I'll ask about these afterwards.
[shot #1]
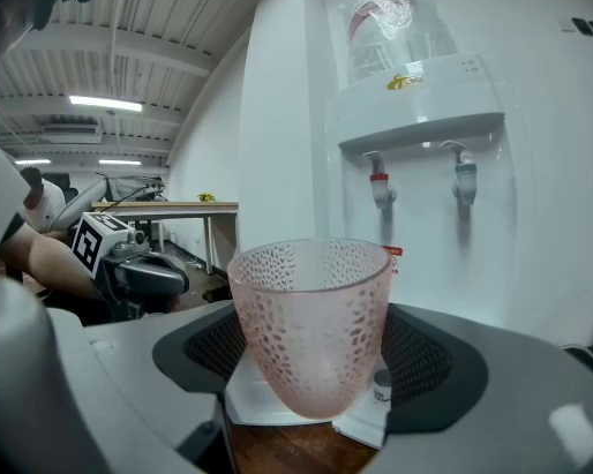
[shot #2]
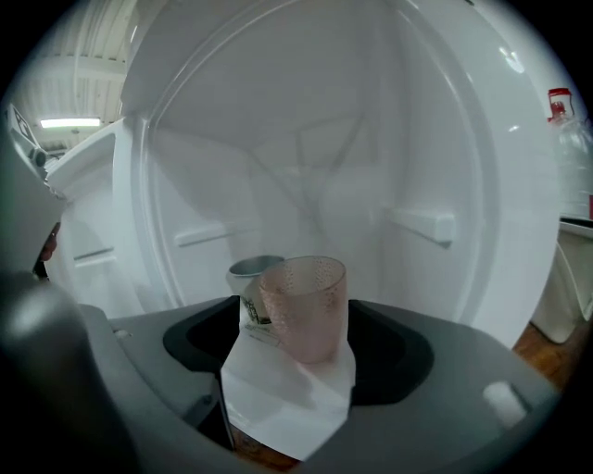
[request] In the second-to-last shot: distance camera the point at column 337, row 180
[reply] 11.0 inches.
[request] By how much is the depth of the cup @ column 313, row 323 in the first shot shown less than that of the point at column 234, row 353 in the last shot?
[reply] 3.2 inches.
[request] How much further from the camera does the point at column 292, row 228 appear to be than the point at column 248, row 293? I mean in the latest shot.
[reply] 2.7 inches.
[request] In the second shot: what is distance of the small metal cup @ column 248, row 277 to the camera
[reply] 6.0 inches.
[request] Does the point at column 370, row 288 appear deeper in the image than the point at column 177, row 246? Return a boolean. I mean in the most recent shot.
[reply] True
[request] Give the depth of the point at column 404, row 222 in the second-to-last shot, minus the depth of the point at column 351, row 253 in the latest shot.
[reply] 1.8 inches.
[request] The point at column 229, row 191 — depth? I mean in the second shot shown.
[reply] 7.9 inches.
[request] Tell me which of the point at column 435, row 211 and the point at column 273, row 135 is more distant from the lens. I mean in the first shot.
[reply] The point at column 273, row 135.
